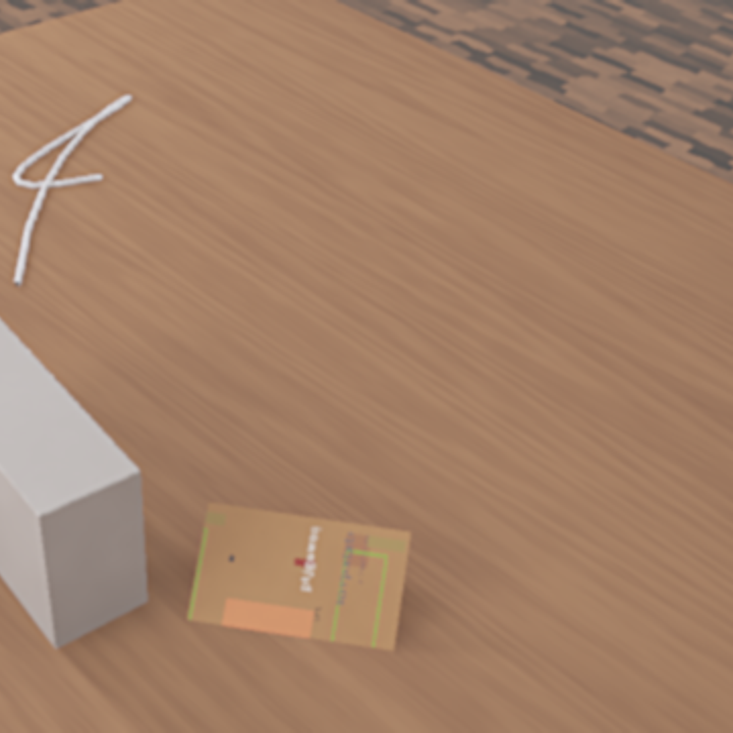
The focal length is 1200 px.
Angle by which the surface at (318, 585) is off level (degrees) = 39
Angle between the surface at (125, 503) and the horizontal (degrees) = 90
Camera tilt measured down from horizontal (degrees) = 38
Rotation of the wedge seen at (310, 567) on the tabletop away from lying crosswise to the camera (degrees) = 8
